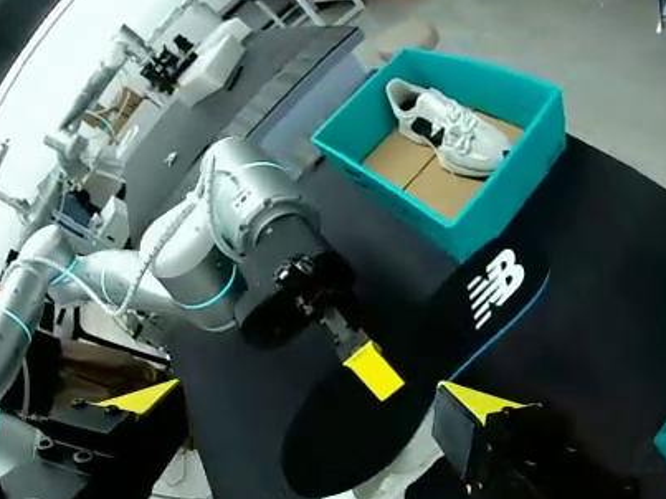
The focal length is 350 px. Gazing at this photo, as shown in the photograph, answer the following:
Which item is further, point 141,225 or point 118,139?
point 118,139

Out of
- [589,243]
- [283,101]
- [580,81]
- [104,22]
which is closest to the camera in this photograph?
[589,243]

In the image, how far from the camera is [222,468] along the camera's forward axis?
0.59 m

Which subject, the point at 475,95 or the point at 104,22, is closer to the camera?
the point at 475,95

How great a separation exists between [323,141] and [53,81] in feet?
14.36

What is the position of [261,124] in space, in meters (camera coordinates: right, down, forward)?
(-0.248, -0.447, 1.166)

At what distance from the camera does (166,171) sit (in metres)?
1.49

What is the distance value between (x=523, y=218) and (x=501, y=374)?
246 mm

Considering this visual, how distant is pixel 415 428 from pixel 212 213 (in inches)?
11.75

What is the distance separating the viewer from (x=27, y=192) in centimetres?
322.4

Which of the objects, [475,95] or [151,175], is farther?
[151,175]

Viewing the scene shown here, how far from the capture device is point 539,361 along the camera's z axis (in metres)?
0.40

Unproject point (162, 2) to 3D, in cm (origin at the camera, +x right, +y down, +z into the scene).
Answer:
(-201.1, -306.3, 307.1)

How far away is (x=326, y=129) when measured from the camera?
0.67 meters

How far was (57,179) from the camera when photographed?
128.8cm

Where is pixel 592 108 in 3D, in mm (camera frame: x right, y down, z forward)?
(1299, -708, 1264)

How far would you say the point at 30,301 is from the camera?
0.38 meters

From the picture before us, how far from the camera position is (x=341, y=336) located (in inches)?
9.85

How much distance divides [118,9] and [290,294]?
15.211 feet

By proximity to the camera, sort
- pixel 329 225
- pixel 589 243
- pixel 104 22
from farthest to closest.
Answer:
pixel 104 22, pixel 329 225, pixel 589 243

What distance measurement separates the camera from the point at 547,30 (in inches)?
63.03

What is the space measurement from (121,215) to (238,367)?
224.2cm

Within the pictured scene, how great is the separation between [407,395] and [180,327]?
801mm
